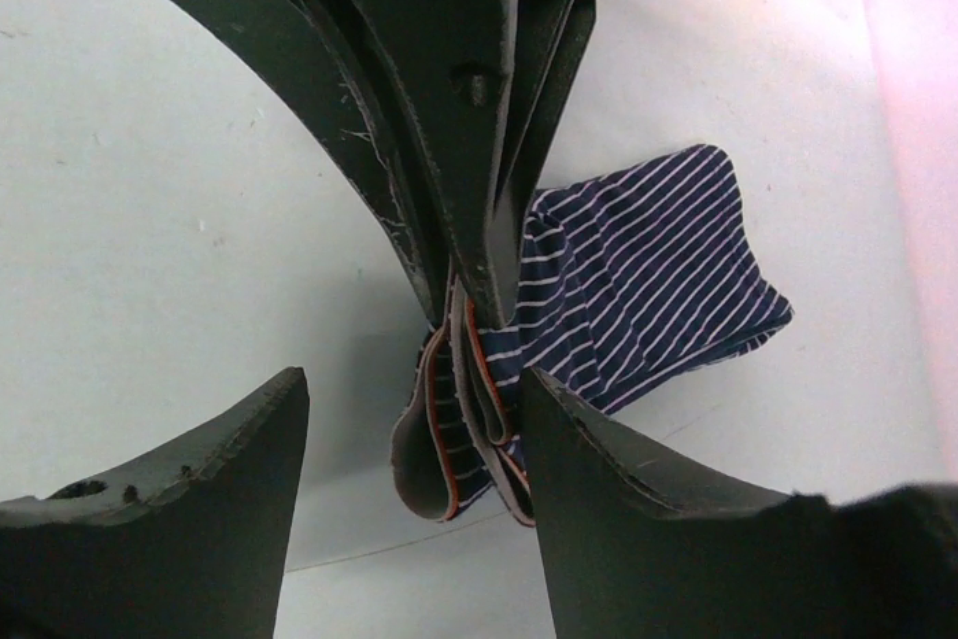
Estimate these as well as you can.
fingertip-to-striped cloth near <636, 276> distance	139 millimetres
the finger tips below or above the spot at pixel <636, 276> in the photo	below
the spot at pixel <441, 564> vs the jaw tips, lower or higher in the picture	lower
